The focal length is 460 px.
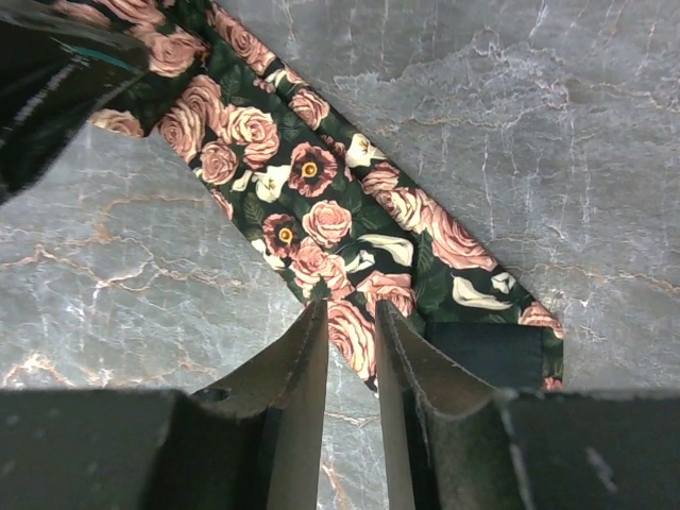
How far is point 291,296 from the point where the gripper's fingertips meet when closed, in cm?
7.0

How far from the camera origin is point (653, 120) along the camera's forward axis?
0.164m

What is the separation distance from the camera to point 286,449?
0.064 metres

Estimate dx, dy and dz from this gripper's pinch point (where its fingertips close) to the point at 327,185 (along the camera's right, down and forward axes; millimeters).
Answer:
(-9, -47, 48)

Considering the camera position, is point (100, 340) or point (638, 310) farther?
point (100, 340)

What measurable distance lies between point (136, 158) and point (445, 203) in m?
0.160

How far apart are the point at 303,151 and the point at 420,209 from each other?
5.7 cm

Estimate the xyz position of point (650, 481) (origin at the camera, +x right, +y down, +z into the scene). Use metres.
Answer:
(0.020, 0.015, 0.029)

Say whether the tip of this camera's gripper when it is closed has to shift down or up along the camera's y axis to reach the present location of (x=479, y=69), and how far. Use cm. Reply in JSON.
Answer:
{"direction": "up", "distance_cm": 9.2}

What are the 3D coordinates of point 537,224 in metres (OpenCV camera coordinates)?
(0.078, -0.012, 0.178)

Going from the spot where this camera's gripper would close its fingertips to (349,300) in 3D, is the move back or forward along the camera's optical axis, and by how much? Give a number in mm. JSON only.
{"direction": "forward", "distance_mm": 47}

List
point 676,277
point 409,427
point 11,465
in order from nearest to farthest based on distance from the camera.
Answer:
point 11,465
point 409,427
point 676,277

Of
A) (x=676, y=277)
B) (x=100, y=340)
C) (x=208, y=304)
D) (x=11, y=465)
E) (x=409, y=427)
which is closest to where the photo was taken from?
(x=11, y=465)

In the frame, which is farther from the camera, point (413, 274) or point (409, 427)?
point (413, 274)

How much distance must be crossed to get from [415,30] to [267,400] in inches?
6.80

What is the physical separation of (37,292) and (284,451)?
26.5 cm

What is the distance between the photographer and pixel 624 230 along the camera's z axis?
16.8 cm

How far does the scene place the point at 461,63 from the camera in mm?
185

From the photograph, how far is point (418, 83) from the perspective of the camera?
192mm

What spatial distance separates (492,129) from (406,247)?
0.192ft

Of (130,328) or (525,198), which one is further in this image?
(130,328)

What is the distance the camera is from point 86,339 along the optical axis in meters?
0.257

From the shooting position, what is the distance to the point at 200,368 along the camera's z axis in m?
0.233

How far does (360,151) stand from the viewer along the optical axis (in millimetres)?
197

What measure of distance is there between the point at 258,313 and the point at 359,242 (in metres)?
0.064

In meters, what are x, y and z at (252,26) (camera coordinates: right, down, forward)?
(-0.041, -0.107, 0.216)

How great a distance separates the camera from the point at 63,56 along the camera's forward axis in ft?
0.500
